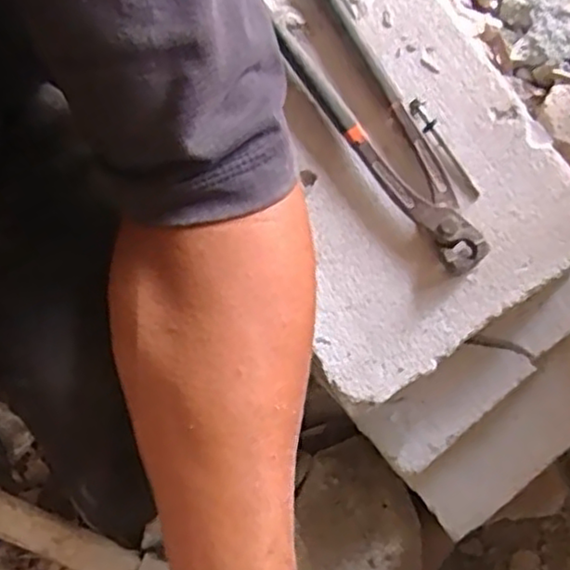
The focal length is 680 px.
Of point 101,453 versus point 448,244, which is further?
point 448,244

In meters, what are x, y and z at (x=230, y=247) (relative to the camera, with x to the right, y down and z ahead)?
(-0.021, -0.014, 0.265)

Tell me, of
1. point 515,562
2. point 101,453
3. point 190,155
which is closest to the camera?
point 190,155

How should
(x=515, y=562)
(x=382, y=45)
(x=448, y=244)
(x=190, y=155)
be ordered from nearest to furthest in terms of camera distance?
1. (x=190, y=155)
2. (x=448, y=244)
3. (x=382, y=45)
4. (x=515, y=562)

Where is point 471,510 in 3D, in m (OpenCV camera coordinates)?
(0.152, 0.184, 0.542)

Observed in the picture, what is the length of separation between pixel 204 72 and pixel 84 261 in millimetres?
125

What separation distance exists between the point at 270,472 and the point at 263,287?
7.4 cm

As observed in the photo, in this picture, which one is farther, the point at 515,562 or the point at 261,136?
the point at 515,562

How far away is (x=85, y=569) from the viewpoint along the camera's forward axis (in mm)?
614

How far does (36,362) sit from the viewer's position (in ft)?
1.001

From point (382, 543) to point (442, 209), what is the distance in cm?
30.3

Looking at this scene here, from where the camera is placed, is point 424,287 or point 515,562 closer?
point 424,287

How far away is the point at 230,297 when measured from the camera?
26.3 centimetres

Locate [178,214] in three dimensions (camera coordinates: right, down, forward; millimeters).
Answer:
(-41, -27, 268)

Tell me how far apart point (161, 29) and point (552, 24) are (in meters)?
0.597

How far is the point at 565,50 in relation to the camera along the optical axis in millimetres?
686

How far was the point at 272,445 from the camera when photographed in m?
0.269

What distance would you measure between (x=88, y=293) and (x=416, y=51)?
10.88 inches

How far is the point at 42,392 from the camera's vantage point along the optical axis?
304 millimetres

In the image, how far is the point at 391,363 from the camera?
0.414 metres

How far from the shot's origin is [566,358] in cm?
55.5

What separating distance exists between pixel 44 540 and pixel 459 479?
1.224ft

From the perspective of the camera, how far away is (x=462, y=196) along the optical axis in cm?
42.7
